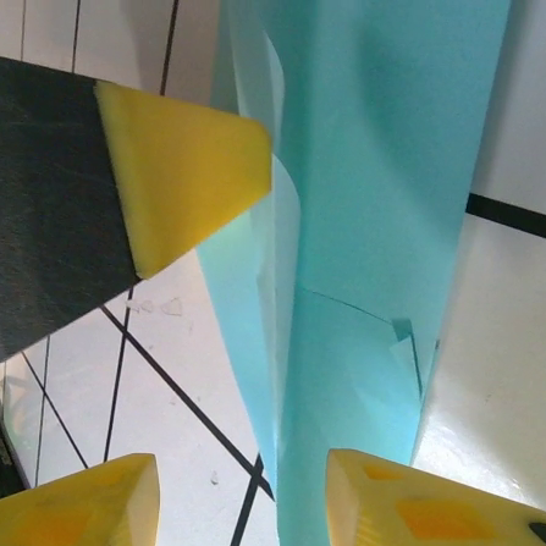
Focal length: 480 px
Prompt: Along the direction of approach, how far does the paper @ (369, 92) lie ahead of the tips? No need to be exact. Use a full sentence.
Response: Moving straight along its axis, the tool tip reaches the level of the paper @ (369, 92) after 6 cm.

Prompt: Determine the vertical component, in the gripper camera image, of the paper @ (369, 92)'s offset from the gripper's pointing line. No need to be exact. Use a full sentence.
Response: Seen from the wrist camera, the paper @ (369, 92) sits off the gripper axis vertically, at 7 cm up.

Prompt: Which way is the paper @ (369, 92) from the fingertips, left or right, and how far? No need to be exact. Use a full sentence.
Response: The lateral shift required before the jaws line up with the paper @ (369, 92) is 3 cm to the right.

